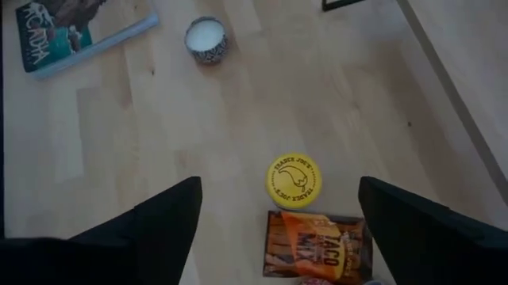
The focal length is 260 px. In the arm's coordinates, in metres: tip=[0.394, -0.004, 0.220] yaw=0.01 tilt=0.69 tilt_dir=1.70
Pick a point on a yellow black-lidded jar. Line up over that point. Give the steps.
Yellow black-lidded jar: pixel (294, 180)
Spot straight below the gripper: (282, 207)
Gap right in the image ~ 0.011 m
Gap up in the image ~ 0.022 m
Image right, in the arm's axes = (cos(yaw), sin(yaw)) = (cos(0.01), sin(0.01)) = (1.000, 0.010)
Image up, in the arm's axes = (-sin(yaw), cos(yaw)) = (-0.010, 1.000)
Move = gap right * image right + gap up * image up = 0.011 * (1.000, 0.010) + 0.022 * (-0.010, 1.000) = (0.011, 0.022) m
Goal = tip + move = (0.394, -0.004) + (0.011, 0.022) = (0.405, 0.018) m
Length of the move = sqrt(0.011**2 + 0.022**2) = 0.025 m
Lined up already (within 0.02 m)? 0.025 >= 0.02, so no
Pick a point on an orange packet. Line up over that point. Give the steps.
Orange packet: pixel (318, 245)
Spot straight below the gripper: (282, 207)
Gap right in the image ~ 0.041 m
Gap up in the image ~ -0.034 m
Image right, in the arm's axes = (cos(yaw), sin(yaw)) = (cos(0.01), sin(0.01)) = (1.000, 0.010)
Image up, in the arm's axes = (-sin(yaw), cos(yaw)) = (-0.010, 1.000)
Move = gap right * image right + gap up * image up = 0.041 * (1.000, 0.010) + (-0.034) * (-0.010, 1.000) = (0.041, -0.034) m
Goal = tip + move = (0.394, -0.004) + (0.041, -0.034) = (0.435, -0.038) m
Length of the move = sqrt(0.041**2 + (-0.034)**2) = 0.053 m
Lined up already (within 0.02 m)? 0.053 >= 0.02, so no
